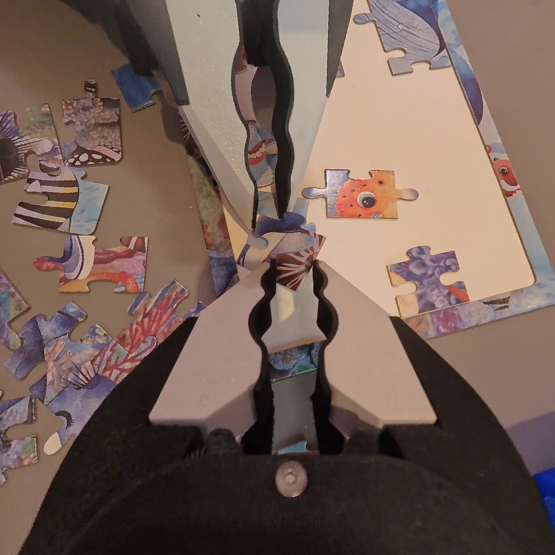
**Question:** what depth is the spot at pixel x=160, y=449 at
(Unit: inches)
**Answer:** The depth is 2.3 in.

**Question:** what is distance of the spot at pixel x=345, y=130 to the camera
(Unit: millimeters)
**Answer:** 192 mm, roughly.

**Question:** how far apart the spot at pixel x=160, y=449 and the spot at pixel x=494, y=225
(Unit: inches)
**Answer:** It's about 8.7 in.

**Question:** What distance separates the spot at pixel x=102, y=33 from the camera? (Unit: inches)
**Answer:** 8.0 in from the camera.

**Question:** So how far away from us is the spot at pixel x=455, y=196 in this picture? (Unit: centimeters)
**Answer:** Estimated at 18.2 cm.

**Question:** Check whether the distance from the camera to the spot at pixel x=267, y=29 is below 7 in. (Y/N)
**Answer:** Y

